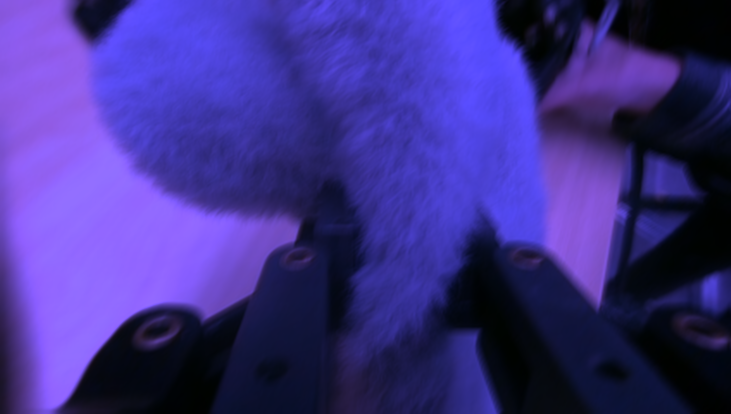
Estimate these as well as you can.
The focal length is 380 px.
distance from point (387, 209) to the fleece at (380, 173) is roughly 0.3 inches
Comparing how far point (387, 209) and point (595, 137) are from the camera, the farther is point (595, 137).
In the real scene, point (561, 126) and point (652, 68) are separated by 3.2 inches, point to point.
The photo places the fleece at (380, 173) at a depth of 3.3 inches.
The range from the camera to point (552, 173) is 12.3 inches.
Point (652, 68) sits 10.9 inches from the camera.
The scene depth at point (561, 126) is 13.6 inches.
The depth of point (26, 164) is 8.2 inches.
